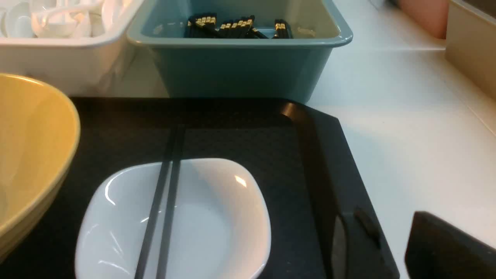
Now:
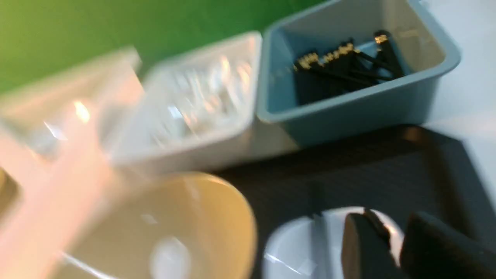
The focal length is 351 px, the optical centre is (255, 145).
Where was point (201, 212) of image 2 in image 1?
[11, 126]
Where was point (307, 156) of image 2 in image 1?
[176, 107]
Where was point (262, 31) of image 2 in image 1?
out of view
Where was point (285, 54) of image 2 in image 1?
[182, 8]
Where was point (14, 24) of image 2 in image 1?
out of view
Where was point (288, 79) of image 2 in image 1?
[179, 32]
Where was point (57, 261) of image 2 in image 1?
out of view
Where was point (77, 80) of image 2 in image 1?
out of view
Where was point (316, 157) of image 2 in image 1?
[187, 109]
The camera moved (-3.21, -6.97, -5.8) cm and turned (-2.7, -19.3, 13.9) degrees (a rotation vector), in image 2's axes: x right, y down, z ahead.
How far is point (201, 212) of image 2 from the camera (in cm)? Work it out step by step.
Match in image 1: (11, 126)
Lens distortion: small
With the camera's turn undone = (11, 126) rotated by (2.7, 19.3, -13.9) degrees = (157, 151)
Disparity in y = 151 - 212 = -61 px
Pixels from centre = 151 - 145 = 6 px
Depth = (focal length * move down - pixels from centre * move ahead) / disparity = (351 * (-6.97) - 6 * (-5.8)) / (-61) = (-2446.47 - (-34.8)) / (-61) = -2411.67 / (-61) = 39.5 cm
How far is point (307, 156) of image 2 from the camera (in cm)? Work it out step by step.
Match in image 1: (176, 107)
Lens distortion: small
With the camera's turn undone = (176, 107) rotated by (2.7, 19.3, -13.9) degrees = (286, 97)
Disparity in y = 97 - 156 = -59 px
Pixels from centre = 97 - 145 = -48 px
Depth = (focal length * move down - pixels from centre * move ahead) / disparity = (351 * (-6.97) - (-48) * (-5.8)) / (-59) = (-2446.47 - 278.4) / (-59) = -2724.87 / (-59) = 46.2 cm
